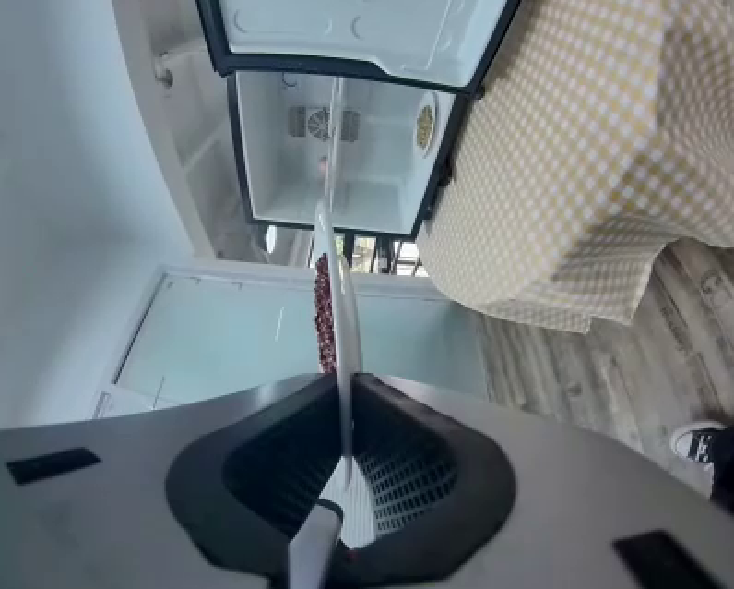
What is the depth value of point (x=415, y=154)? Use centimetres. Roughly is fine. approx. 61 centimetres
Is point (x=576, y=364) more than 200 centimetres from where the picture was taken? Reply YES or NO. NO
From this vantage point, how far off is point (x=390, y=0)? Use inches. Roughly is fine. approx. 10 inches
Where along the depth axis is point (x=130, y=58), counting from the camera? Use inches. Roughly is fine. approx. 31 inches
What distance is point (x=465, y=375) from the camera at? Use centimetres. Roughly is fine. approx. 187 centimetres
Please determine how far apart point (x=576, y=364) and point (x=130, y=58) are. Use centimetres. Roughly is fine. approx. 255 centimetres
